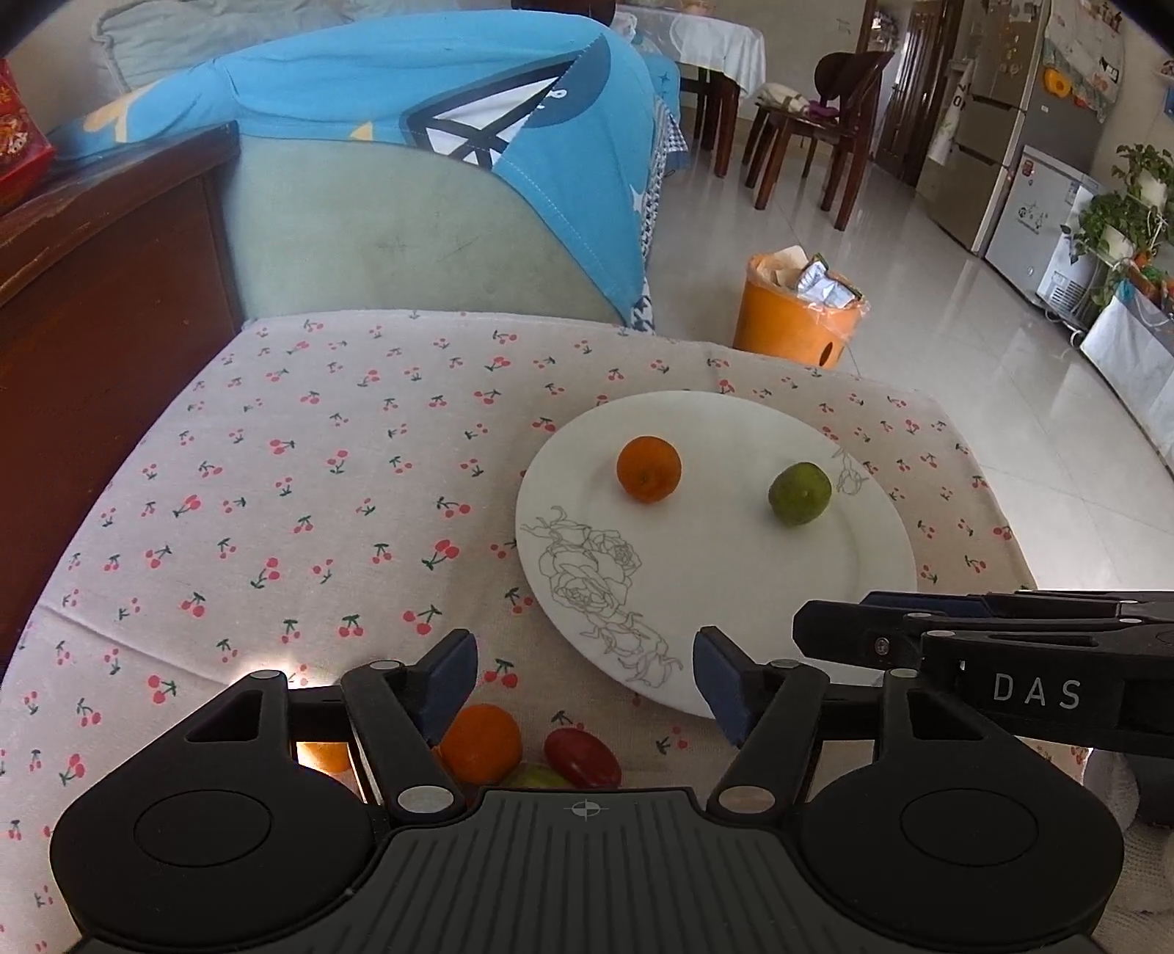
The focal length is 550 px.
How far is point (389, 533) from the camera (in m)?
0.251
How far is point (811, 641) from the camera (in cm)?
16.9
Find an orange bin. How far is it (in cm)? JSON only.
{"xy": [776, 323], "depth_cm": 73.1}
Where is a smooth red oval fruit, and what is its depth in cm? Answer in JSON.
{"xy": [572, 753], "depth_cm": 17.9}
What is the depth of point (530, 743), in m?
0.195
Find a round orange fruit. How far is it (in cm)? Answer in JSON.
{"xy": [650, 461], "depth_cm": 27.2}
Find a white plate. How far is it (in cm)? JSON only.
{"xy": [629, 577], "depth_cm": 24.7}
